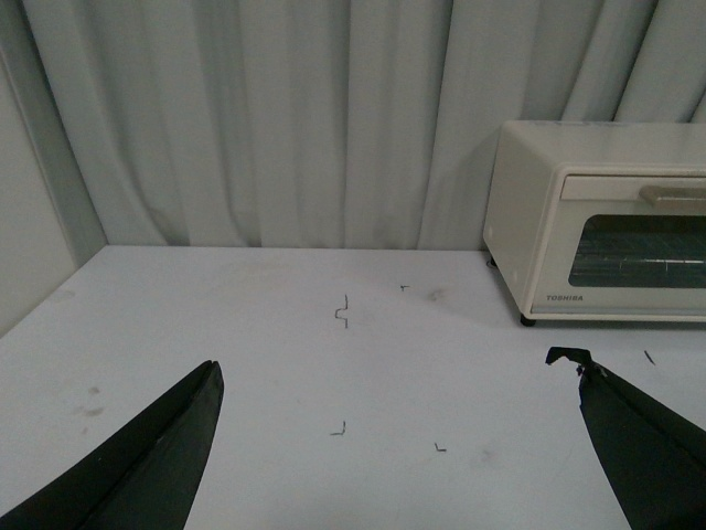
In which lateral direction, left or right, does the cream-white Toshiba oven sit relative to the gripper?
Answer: right
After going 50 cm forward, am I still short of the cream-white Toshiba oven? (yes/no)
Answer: no
